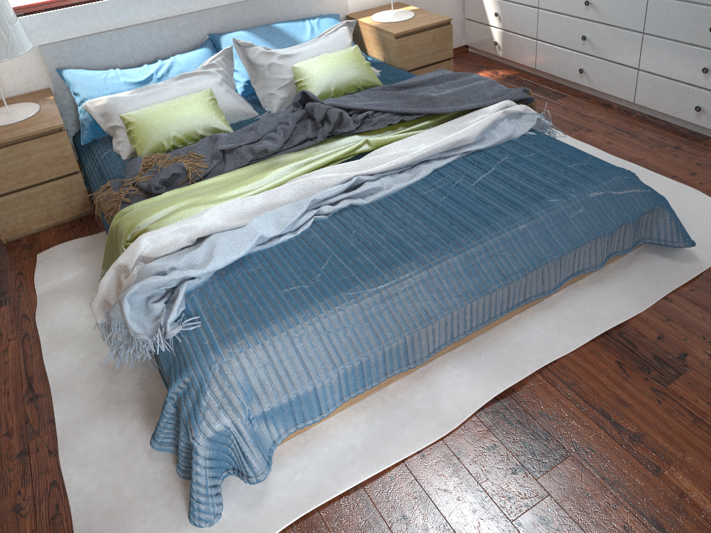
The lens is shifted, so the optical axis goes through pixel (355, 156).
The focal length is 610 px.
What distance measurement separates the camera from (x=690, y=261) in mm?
2340

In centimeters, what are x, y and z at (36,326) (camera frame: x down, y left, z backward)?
(67, 125, -238)

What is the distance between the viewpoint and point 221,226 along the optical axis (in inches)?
87.3

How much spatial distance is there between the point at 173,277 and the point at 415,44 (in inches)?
89.6

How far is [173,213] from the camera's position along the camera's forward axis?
2266 millimetres

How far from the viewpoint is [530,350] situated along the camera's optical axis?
2.02 metres

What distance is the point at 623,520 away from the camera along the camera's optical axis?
1526 millimetres

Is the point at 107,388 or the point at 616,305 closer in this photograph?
the point at 107,388

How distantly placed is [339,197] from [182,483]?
1.08 meters

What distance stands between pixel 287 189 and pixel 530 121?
120 cm

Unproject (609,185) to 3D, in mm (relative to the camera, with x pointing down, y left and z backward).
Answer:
(113, -988, -2358)

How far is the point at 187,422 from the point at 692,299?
176 cm

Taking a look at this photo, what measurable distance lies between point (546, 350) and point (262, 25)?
102 inches

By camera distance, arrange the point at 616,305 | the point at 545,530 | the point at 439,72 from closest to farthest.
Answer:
the point at 545,530
the point at 616,305
the point at 439,72

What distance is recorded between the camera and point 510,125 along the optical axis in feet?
8.96

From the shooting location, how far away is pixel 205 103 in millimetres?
3023

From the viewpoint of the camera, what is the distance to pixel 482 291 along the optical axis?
2.01 meters

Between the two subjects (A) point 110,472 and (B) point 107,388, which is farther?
(B) point 107,388

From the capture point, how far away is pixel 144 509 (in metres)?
1.65

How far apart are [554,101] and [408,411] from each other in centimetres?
246

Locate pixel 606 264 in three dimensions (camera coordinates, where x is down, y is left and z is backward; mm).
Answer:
(416, -971, -2345)

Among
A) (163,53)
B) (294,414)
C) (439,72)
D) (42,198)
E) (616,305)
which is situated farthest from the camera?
(163,53)

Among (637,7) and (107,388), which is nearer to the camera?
(107,388)
